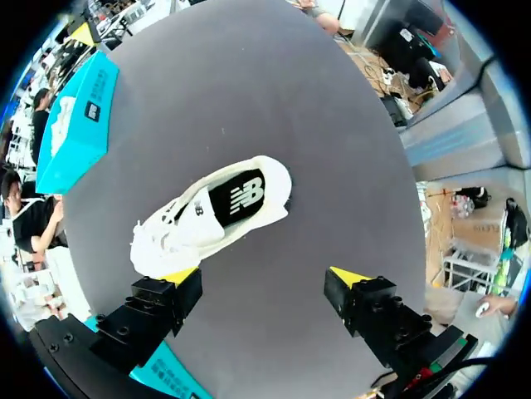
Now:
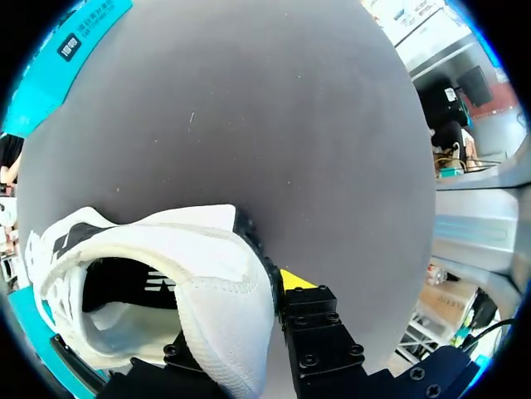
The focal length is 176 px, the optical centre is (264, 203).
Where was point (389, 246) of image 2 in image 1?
[362, 162]
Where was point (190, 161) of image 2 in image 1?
[231, 151]
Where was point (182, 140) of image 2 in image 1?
[223, 143]
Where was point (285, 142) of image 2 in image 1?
[275, 126]
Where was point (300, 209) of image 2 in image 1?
[294, 155]
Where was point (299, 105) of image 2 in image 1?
[275, 106]
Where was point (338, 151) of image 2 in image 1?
[304, 121]
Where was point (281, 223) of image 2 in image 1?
[287, 164]
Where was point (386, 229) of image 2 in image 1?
[354, 152]
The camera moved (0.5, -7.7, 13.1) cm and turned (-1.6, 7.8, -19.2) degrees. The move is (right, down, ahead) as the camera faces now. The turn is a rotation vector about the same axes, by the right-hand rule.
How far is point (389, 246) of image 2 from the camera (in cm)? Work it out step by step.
Same point in image 1: (362, 162)
Lens distortion: too large to triangulate
Depth ≈ 16.7 cm
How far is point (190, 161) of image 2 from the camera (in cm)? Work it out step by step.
Same point in image 1: (231, 151)
Lens distortion: too large to triangulate
Depth ≈ 13.8 cm
